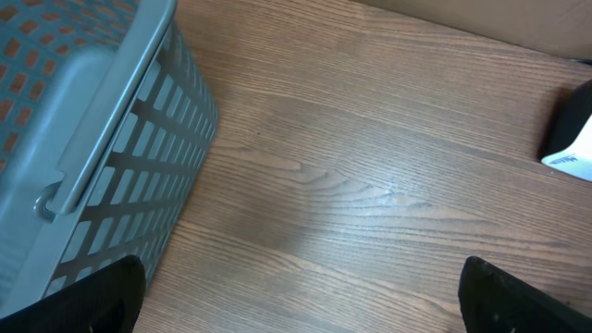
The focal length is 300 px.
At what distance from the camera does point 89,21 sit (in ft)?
1.206

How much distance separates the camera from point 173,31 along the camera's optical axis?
225 mm

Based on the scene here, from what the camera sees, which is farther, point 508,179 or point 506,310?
point 508,179

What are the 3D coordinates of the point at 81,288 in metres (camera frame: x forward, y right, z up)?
(0.071, -0.051, -0.029)

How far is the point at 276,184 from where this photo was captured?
42.0 centimetres

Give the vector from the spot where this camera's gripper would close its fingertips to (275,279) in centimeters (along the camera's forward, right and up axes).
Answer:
(31.1, -3.0, -11.9)

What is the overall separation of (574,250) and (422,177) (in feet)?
0.741

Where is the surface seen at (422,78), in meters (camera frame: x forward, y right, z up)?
(0.433, 0.180, 0.129)

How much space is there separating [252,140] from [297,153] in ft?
0.216

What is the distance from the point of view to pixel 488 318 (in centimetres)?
7.7

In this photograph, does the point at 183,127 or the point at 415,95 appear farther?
the point at 415,95

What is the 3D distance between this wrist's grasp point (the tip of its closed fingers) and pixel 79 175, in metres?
0.122

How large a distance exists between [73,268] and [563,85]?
609 mm

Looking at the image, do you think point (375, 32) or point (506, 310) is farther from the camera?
point (375, 32)

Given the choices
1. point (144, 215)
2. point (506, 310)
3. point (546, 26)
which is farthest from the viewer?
point (546, 26)

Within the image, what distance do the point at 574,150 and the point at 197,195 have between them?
1.593 feet

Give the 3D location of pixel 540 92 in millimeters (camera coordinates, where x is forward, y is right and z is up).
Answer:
(428, 350, 107)

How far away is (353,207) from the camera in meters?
0.414

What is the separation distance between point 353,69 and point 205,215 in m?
0.296

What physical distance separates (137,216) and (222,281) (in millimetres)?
184

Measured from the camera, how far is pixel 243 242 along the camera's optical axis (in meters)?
0.412

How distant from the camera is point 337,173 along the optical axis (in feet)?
1.378

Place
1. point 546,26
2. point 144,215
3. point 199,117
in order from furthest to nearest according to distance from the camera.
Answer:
point 546,26, point 199,117, point 144,215

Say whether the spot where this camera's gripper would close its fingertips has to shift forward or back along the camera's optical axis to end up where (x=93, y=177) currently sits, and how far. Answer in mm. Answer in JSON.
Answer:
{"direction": "forward", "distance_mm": 60}

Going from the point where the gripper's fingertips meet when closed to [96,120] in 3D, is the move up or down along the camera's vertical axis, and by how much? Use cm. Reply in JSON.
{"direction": "up", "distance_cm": 5.7}

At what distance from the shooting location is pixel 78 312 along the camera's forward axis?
0.222 ft

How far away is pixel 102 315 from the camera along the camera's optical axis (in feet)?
0.253
